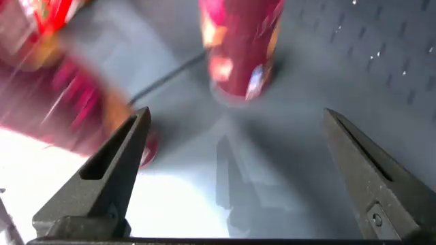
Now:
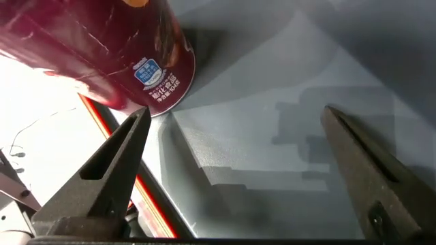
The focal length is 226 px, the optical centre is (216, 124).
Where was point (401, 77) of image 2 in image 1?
[270, 149]
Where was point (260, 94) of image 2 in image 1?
[192, 156]
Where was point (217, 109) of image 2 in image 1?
[166, 163]
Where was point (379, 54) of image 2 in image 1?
[260, 135]
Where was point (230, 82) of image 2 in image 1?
[175, 147]
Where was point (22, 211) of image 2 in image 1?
[12, 240]
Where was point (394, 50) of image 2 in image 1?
[268, 133]
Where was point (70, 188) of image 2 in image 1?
on the gripper
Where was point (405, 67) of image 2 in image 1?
[273, 144]
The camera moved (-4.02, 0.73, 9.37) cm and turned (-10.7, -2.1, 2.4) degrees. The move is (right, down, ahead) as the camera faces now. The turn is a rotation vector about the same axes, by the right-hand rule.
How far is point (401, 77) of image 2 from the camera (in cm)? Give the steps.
Same point in image 1: (270, 149)
Lens distortion: small
With the camera's turn undone = (270, 149) rotated by (10.7, 2.1, -2.4) degrees = (279, 104)
Parallax in x = 279 - 401 = -122 px
Pixels from centre = 279 - 216 = 63 px
Depth = (focal length * move right - pixels from centre * move ahead) / parallax = (226 * (-4.02) - 63 * 9.37) / (-122) = (-908.52 - 590.31) / (-122) = -1498.83 / (-122) = 12.3 cm
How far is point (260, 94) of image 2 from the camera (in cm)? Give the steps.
Same point in image 1: (192, 156)
Lens distortion: small
With the camera's turn undone = (192, 156) rotated by (10.7, 2.1, -2.4) degrees = (201, 114)
Parallax in x = 201 - 260 = -59 px
Pixels from centre = 201 - 216 = -15 px
Depth = (focal length * move right - pixels from centre * move ahead) / parallax = (226 * (-4.02) - (-15) * 9.37) / (-59) = (-908.52 - (-140.55)) / (-59) = -767.97 / (-59) = 13.0 cm
